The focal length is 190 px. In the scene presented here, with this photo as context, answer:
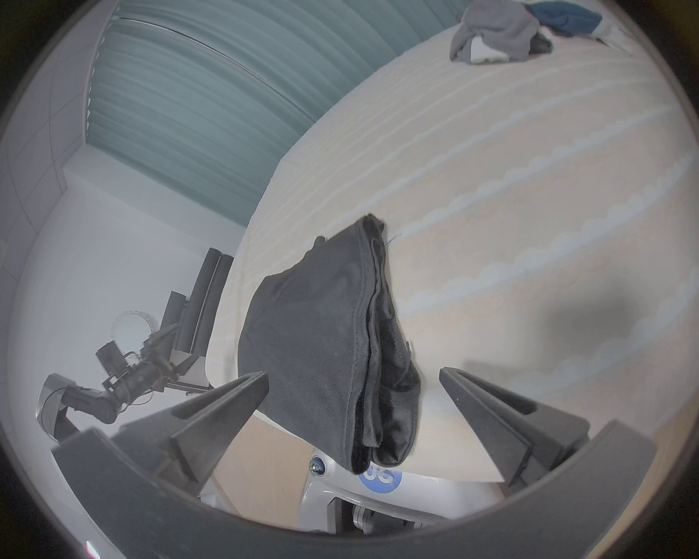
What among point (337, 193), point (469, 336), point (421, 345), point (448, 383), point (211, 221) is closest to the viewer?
point (448, 383)

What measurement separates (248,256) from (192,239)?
1.896 metres

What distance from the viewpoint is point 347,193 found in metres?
0.291

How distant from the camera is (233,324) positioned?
0.465 metres

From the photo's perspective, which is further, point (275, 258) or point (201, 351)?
point (201, 351)

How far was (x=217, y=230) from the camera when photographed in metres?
1.985

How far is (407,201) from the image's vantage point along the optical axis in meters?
0.195

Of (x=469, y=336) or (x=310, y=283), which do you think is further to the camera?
(x=310, y=283)

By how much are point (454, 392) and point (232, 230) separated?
2656 mm

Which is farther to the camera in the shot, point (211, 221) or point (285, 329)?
point (211, 221)

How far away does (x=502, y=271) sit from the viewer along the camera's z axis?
11.0cm

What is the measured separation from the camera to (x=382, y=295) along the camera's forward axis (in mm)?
163

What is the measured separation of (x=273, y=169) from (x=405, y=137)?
175.9cm

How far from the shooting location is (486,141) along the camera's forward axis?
0.469ft

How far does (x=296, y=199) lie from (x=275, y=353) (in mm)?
402

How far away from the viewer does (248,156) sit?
142.2 centimetres

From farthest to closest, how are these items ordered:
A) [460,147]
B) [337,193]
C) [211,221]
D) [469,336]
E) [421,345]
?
[211,221] > [337,193] > [460,147] > [421,345] > [469,336]

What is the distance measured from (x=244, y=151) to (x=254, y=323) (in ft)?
5.927

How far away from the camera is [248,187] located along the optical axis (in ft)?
5.664

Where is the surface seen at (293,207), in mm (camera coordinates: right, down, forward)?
(-144, -189, 462)

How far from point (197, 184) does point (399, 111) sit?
7.675 ft

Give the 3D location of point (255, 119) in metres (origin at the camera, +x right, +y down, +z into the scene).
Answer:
(-0.752, -1.288, 1.125)

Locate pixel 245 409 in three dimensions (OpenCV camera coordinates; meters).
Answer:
(-0.046, 0.057, 0.067)
